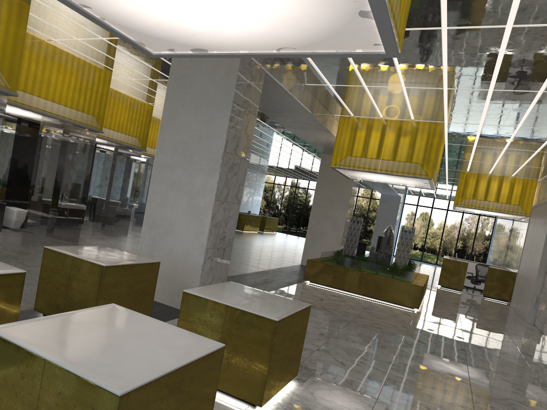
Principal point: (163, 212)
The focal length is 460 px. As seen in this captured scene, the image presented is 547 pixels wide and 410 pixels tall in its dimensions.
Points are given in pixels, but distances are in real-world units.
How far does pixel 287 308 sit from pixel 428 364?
4.74 m

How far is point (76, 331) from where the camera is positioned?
12.0ft

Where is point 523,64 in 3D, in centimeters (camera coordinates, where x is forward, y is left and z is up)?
(854, -676, 277)

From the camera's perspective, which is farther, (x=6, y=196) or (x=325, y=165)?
(x=325, y=165)

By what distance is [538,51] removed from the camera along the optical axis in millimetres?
7888

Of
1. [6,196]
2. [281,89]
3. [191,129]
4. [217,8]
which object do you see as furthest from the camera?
[6,196]

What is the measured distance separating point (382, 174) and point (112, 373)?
14523 millimetres

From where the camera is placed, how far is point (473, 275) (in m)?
23.8

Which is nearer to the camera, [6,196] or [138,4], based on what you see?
[138,4]

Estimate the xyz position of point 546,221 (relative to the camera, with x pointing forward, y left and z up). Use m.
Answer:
(16.63, -14.01, -0.36)

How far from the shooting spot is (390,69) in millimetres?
10078

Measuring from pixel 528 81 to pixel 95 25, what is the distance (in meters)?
9.35

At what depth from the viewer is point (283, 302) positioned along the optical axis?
20.6 feet

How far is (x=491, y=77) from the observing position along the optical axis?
9.50 m

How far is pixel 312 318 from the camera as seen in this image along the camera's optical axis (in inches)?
426

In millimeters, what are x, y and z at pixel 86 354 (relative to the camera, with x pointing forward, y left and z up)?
(3235, 542, -1010)

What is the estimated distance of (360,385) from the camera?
693cm

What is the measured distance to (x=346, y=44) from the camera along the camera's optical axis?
4536 mm

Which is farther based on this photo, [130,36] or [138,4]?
[130,36]

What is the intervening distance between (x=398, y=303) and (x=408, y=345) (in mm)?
5168

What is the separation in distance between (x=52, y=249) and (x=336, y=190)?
671 inches

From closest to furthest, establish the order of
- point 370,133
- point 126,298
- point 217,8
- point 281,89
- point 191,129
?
1. point 217,8
2. point 126,298
3. point 191,129
4. point 281,89
5. point 370,133

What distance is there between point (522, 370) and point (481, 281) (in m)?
16.5
